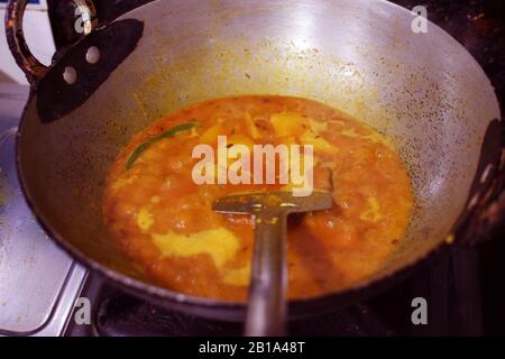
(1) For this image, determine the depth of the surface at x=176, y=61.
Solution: 78.1 centimeters
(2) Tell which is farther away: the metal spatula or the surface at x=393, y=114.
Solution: the surface at x=393, y=114
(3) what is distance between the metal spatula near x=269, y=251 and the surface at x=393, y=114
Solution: 27.5 centimeters
